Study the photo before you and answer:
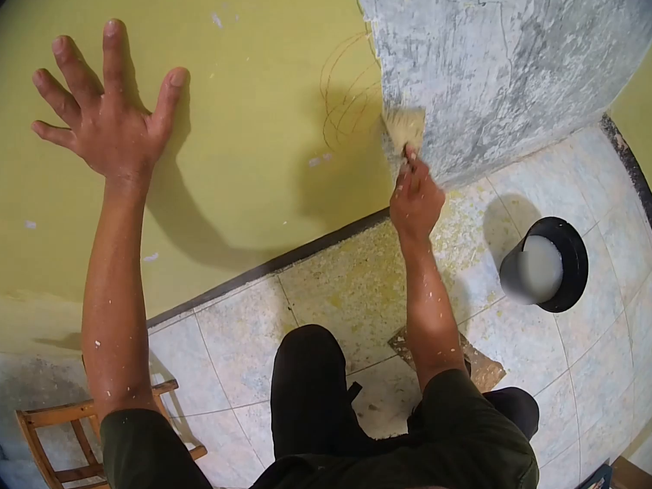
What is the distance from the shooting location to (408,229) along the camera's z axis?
1.228 ft

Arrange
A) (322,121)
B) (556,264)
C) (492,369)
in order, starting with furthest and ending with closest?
(492,369) > (556,264) > (322,121)

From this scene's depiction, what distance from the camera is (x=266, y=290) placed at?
0.860 m

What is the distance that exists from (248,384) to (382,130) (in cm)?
87.5

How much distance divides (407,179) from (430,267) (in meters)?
0.140

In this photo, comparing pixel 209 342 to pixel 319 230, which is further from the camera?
pixel 209 342

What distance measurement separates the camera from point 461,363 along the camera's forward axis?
35.6 cm

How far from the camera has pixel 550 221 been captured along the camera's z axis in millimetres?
503

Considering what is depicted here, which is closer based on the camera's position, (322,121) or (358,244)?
(322,121)

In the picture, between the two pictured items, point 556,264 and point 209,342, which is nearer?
point 556,264

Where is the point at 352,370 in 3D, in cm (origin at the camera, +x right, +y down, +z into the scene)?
(8.0, 38.6, 74.7)

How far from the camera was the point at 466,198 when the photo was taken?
0.761 metres

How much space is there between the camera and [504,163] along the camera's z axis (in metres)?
0.706

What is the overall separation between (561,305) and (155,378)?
59.96 inches

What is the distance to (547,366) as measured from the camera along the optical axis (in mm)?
571

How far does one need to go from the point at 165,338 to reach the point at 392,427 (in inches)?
36.66

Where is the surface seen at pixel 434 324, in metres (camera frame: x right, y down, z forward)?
(0.167, 0.124, 0.373)

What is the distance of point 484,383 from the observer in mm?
627

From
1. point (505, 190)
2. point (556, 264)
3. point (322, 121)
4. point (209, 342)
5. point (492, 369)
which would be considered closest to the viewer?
point (322, 121)

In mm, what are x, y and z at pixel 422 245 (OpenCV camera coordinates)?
(144, 1, 377)

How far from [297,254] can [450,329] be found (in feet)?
1.821

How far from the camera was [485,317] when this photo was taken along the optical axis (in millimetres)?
676

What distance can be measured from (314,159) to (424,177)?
6.65 inches
